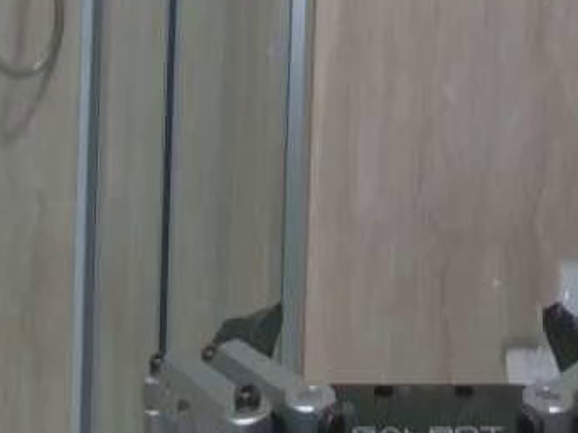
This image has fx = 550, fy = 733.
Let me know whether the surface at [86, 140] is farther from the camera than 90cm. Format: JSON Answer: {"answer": false}
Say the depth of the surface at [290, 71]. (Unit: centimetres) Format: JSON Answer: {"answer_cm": 85.4}
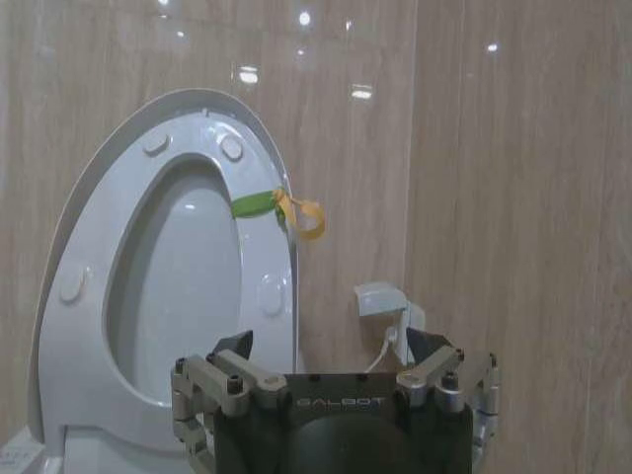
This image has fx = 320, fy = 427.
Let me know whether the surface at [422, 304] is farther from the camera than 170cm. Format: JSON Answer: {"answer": false}
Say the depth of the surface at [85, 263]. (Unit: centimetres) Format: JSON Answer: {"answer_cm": 47.9}
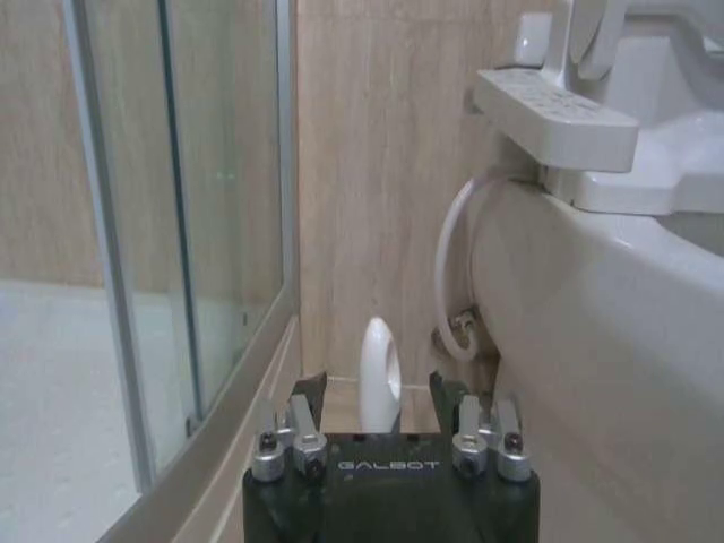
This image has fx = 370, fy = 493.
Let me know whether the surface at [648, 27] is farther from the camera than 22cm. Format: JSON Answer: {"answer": true}
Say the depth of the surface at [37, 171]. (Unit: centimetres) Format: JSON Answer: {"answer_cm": 79.0}
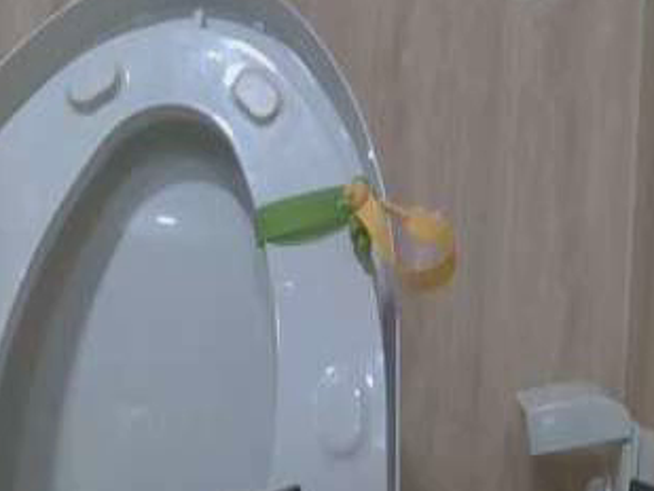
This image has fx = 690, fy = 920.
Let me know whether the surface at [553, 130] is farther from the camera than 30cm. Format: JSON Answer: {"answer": true}
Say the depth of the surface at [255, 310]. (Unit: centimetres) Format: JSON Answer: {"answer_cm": 57.4}
